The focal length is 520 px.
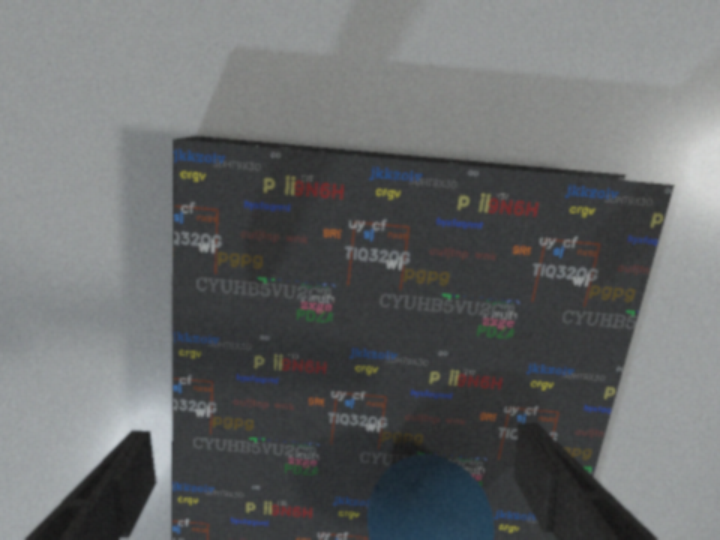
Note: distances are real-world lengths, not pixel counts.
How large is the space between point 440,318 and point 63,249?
0.149 metres

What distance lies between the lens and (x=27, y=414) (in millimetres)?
223

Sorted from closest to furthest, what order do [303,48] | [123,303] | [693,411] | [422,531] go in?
[422,531] < [303,48] < [123,303] < [693,411]

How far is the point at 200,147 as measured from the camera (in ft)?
0.541

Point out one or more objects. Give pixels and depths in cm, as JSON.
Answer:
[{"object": "ball", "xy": [429, 503], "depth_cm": 16.7}, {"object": "book", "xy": [387, 326], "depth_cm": 18.5}]

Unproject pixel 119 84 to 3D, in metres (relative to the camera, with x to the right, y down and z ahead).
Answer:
(-0.088, -0.068, 0.186)

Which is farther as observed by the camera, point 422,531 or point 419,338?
point 419,338

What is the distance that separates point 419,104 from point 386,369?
0.319ft

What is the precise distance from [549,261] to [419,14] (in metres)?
0.097

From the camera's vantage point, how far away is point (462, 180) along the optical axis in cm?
17.2

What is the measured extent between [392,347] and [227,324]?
0.059 m

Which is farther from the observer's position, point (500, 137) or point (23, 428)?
point (23, 428)

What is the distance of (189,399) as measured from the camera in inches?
7.49

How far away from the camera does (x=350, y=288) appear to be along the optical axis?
0.181 m

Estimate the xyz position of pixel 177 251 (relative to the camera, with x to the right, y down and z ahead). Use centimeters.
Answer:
(-6.2, -0.6, 17.4)

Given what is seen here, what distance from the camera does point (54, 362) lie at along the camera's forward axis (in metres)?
0.216

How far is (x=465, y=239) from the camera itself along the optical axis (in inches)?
6.99

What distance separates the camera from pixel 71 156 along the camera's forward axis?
0.632 feet
